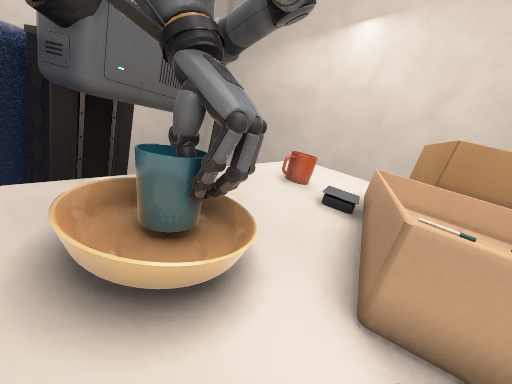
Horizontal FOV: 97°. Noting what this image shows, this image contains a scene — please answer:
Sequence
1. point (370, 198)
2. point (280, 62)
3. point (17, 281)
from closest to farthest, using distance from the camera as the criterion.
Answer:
1. point (17, 281)
2. point (370, 198)
3. point (280, 62)

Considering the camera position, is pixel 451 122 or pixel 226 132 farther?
pixel 451 122

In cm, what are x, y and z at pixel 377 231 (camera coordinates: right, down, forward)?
(15.2, 5.0, 28.6)

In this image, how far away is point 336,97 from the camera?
2439 millimetres

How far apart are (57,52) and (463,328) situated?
0.668 meters

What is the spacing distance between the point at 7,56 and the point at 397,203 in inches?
33.39

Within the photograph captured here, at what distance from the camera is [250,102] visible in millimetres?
217

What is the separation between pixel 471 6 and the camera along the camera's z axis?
189.7cm

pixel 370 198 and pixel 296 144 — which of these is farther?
pixel 296 144

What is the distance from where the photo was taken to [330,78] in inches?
95.95

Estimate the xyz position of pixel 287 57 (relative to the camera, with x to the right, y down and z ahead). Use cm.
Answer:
(35.9, -153.1, 259.7)

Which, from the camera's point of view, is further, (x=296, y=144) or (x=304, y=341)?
(x=296, y=144)

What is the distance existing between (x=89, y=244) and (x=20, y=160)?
0.655 meters

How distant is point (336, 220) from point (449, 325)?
12.55 inches

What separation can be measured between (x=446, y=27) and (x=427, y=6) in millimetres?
254

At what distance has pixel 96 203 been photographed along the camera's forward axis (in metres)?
0.236

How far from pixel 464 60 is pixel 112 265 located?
2.875 m

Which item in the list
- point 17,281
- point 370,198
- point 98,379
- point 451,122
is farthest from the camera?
point 451,122

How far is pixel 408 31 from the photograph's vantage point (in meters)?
2.098

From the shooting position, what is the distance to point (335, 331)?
0.200 m

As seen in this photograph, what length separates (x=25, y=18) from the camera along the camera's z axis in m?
1.398

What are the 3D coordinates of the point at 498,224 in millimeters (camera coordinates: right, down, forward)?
(739, 99, 695)

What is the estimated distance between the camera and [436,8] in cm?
199.2
